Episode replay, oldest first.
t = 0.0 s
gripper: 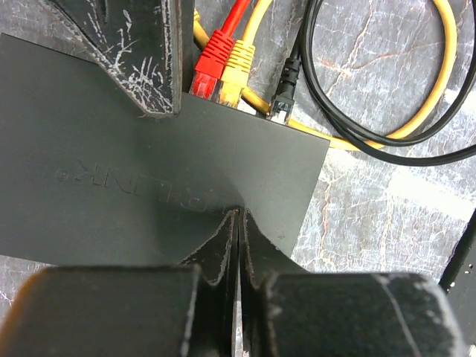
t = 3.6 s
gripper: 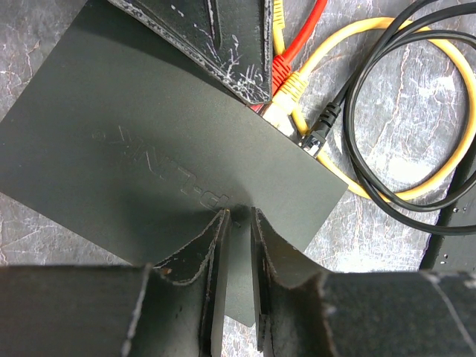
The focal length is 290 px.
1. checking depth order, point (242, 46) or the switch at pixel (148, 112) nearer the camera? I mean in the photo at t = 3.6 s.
point (242, 46)
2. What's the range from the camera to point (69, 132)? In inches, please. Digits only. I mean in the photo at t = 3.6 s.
5.8
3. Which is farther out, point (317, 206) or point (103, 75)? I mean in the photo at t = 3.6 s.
point (317, 206)
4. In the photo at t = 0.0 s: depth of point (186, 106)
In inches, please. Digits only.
5.6
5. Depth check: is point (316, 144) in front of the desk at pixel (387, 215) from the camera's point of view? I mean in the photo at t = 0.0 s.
Yes
